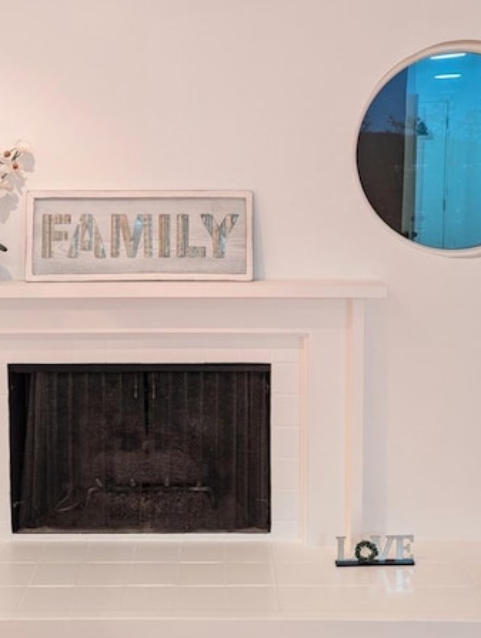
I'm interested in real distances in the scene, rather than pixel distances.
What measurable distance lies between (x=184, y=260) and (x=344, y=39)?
0.92 m

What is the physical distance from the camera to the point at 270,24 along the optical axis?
269 centimetres

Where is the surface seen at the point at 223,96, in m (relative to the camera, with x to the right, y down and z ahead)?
(-0.06, -0.75, 2.73)

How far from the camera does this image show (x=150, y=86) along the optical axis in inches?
107

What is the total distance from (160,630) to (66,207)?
53.4 inches

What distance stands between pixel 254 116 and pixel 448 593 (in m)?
1.64

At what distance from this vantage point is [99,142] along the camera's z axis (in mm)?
2743

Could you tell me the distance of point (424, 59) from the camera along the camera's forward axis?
2764 millimetres

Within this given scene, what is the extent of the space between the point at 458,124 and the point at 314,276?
730mm

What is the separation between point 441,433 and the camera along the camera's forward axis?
294cm

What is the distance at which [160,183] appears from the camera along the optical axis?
2774mm

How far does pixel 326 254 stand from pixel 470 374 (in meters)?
0.65

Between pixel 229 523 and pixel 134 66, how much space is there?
64.0 inches

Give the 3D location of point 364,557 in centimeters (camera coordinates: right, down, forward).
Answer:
(40, 77, 277)

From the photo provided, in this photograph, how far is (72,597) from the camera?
2577mm

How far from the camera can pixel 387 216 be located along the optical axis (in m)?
2.88

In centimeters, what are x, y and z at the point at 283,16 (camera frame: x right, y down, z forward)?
(14, -101, 268)

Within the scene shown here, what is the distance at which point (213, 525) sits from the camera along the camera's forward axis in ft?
9.80
